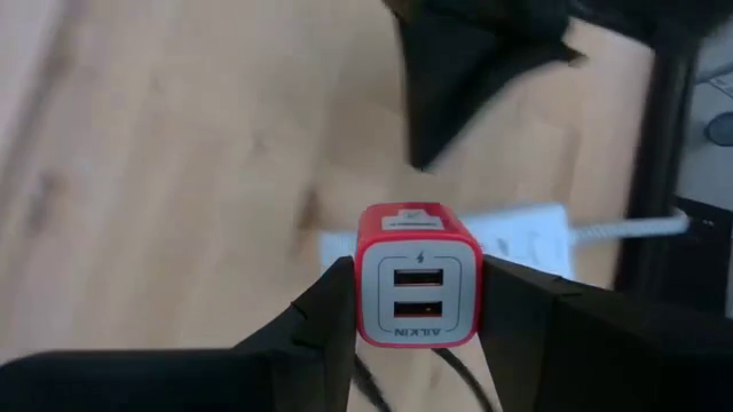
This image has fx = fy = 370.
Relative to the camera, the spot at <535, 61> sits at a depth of 13.8 cm.
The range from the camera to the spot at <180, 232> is 18.2 cm.
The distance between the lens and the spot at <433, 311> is 9.2 cm.
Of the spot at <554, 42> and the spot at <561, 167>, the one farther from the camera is the spot at <561, 167>.
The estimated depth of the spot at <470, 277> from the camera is 8.7 cm.
